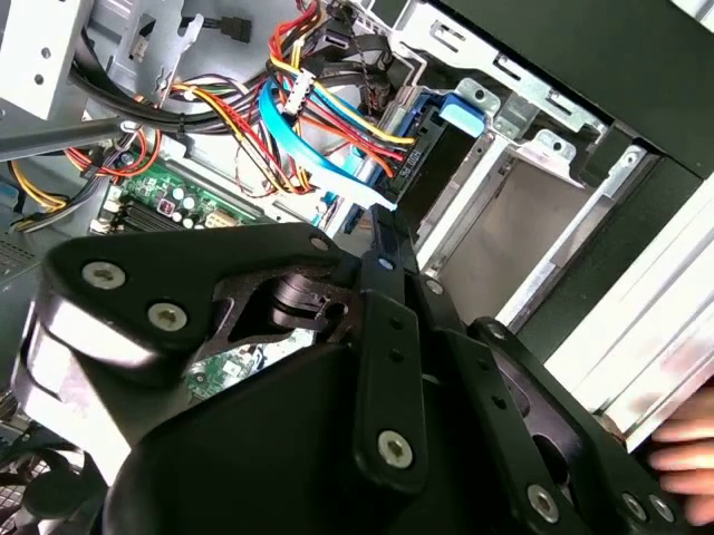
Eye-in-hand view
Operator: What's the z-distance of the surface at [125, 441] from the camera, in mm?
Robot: 63
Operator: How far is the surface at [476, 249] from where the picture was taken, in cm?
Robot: 30.8
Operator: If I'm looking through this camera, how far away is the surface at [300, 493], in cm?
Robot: 6.1
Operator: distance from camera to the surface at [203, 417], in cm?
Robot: 6.5
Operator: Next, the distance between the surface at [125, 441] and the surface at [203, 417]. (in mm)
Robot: 11
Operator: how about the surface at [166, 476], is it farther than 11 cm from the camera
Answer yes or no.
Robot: no
